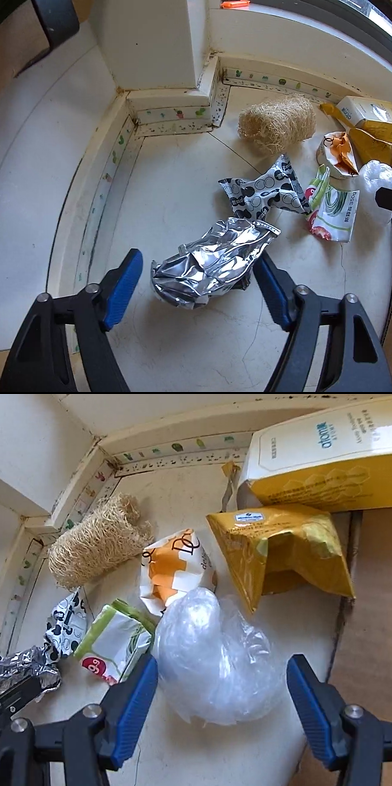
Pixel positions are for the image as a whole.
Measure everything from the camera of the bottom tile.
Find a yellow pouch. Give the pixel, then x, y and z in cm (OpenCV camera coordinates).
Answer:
(286, 551), at (4.0, -1.7, 11.2)

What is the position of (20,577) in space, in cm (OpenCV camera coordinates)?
(-22.5, -1.5, 28.5)

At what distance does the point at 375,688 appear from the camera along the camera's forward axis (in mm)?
100

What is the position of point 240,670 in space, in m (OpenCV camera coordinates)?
(0.019, 0.035, 0.111)

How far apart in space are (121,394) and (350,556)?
22.9 centimetres

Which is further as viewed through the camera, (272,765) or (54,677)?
(54,677)

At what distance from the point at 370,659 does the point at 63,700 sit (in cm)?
23.6

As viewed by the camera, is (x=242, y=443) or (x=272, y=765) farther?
(x=242, y=443)

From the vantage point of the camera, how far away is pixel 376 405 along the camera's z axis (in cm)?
9.5

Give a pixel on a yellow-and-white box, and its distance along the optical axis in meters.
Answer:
(346, 465), 0.104 meters

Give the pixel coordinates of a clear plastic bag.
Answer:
(221, 659)

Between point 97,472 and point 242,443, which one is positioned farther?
point 97,472

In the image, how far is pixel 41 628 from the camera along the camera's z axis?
25.1 centimetres

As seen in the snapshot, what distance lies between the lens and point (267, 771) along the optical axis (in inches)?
4.58

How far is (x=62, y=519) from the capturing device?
239mm

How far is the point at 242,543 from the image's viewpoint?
0.380ft

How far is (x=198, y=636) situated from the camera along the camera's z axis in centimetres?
10.7

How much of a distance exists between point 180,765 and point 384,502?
0.20 meters

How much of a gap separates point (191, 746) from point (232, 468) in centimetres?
19.8

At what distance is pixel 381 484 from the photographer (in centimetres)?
10.4
